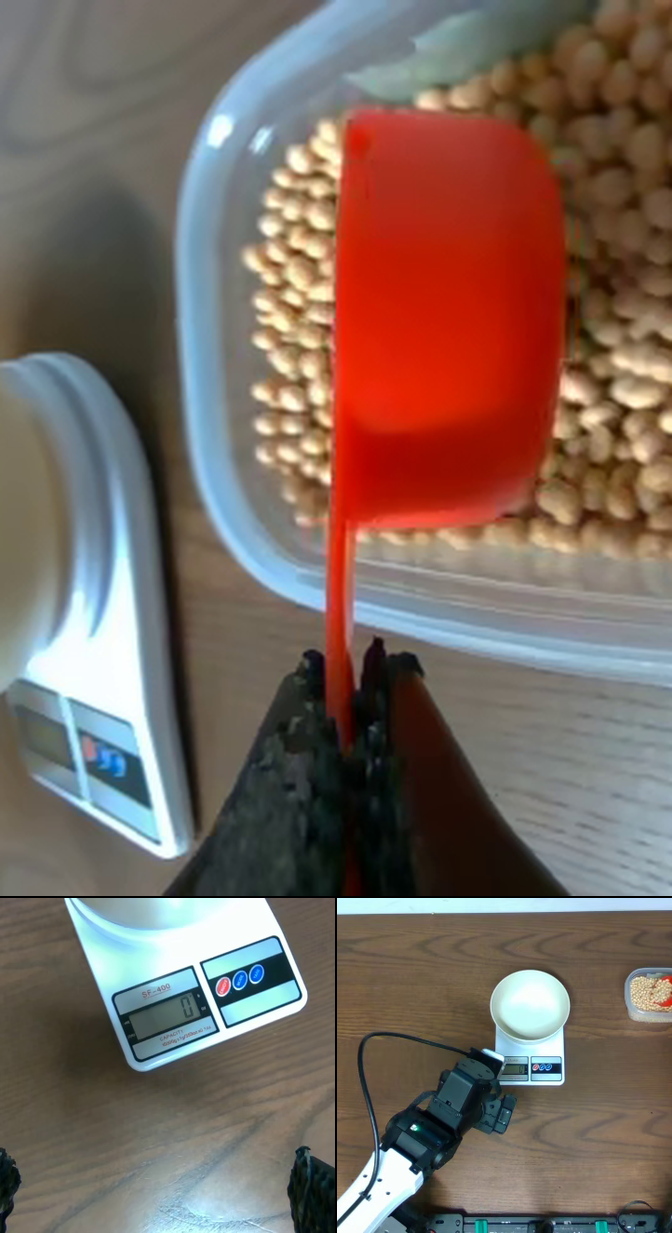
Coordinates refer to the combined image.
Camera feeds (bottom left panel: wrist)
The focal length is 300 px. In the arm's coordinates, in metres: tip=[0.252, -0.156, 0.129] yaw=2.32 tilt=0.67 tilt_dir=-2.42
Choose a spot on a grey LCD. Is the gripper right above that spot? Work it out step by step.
Grey LCD: pixel (163, 1015)
Where the gripper would land: (149, 1148)
Offset right in the picture ≈ 0.008 m
Offset up in the picture ≈ 0.098 m
Picture right, in the arm's axes = (cos(yaw), sin(yaw)) = (cos(2.32), sin(2.32)) = (-0.681, 0.732)
Picture up, in the arm's axes = (-sin(yaw), cos(yaw)) = (-0.732, -0.681)
Move = offset right × picture right + offset up × picture up = 0.008 × (-0.681, 0.732) + 0.098 × (-0.732, -0.681) = (-0.077, -0.061) m
Goal = tip + move = (0.252, -0.156) + (-0.077, -0.061) = (0.175, -0.217) m
Distance to move = √((-0.077)² + (-0.061)²) = 0.098 m
Lined up (within 0.02 m)? 0.098 ≥ 0.02, so no
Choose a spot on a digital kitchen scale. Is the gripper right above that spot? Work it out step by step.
Digital kitchen scale: pixel (264, 1000)
Where the gripper would land: (149, 1148)
Offset right in the picture ≈ 0.087 m
Offset up in the picture ≈ 0.112 m
Picture right, in the arm's axes = (cos(yaw), sin(yaw)) = (cos(2.32), sin(2.32)) = (-0.681, 0.732)
Picture up, in the arm's axes = (-sin(yaw), cos(yaw)) = (-0.732, -0.681)
Move = offset right × picture right + offset up × picture up = 0.087 × (-0.681, 0.732) + 0.112 × (-0.732, -0.681) = (-0.141, -0.013) m
Goal = tip + move = (0.252, -0.156) + (-0.141, -0.013) = (0.111, -0.169) m
Distance to move = √((-0.141)² + (-0.013)²) = 0.142 m
Lined up (within 0.02 m)? 0.142 ≥ 0.02, so no
